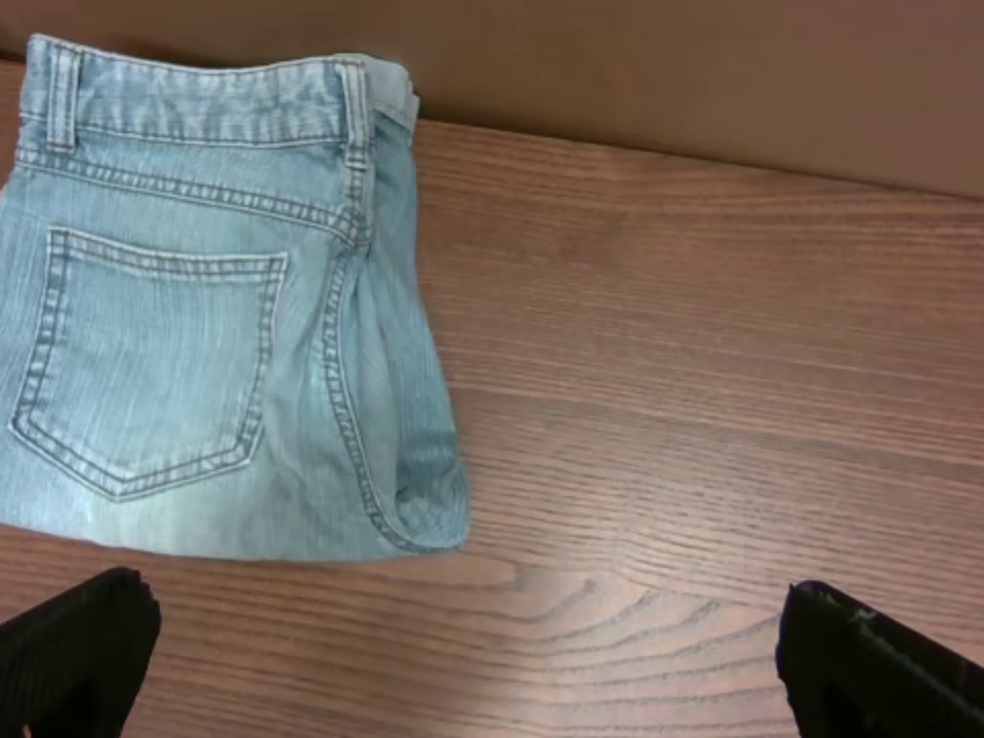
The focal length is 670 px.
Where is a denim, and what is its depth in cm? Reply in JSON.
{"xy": [193, 411], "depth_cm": 33.3}
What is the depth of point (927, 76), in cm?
30.5
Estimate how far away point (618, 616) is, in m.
0.33
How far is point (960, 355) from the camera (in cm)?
36.9
